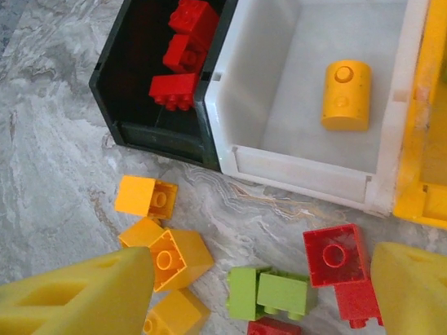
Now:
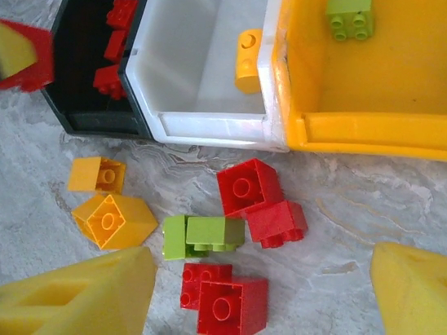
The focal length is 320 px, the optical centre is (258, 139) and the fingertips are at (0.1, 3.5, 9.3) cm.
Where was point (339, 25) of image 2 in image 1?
out of view
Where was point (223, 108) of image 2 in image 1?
[300, 144]
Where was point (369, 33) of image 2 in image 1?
out of view
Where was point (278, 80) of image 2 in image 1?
[408, 146]
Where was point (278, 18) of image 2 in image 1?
[415, 70]
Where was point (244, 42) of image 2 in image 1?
[339, 74]
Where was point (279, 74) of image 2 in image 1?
[413, 142]
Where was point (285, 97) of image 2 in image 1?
[410, 166]
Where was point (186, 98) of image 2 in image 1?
[256, 125]
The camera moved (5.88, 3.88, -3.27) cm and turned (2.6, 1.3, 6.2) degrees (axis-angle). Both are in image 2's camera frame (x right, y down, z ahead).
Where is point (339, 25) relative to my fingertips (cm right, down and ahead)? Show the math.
In image 1: out of view, so can't triangulate
Depth by eye ≈ 23.8 cm
Right of the camera = (x − centre x) × depth ÷ focal length = (339 − 258) × 23.8 ÷ 320 = 6.0 cm
Down from the camera = (y − centre y) × depth ÷ focal length = (25 − 139) × 23.8 ÷ 320 = -8.5 cm
Offset = (right, down, depth) − fingertips = (6.0, -8.5, 23.8) − (0.1, 3.5, 9.3) = (5.9, -12.0, 14.5) cm
Would the fingertips close on that exact spot? no
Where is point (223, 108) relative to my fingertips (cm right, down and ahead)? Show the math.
In image 1: (300, 144)
Lens distortion: small
Without the rotation = (300, 144) rotated by (-2.6, -1.3, -6.2) degrees = (294, 154)
Parallax in x = 294 − 223 = 71 px
Pixels from centre = 294 − 258 = 36 px
Depth = (focal length × move right − pixels from centre × move ahead) ÷ parallax = (320 × 5.88 − 36 × (-3.27)) ÷ 71 = (1881.6 − (-117.72)) ÷ 71 = 1999.32 ÷ 71 = 28.2 cm
Right of the camera = (x − centre x) × depth ÷ focal length = (223 − 258) × 28.2 ÷ 320 = -3.1 cm
Down from the camera = (y − centre y) × depth ÷ focal length = (108 − 139) × 28.2 ÷ 320 = -2.7 cm
Offset = (right, down, depth) − fingertips = (-3.1, -2.7, 28.2) − (0.1, 3.5, 9.3) = (-3.2, -6.2, 18.9) cm
Would the fingertips close on that exact spot? no
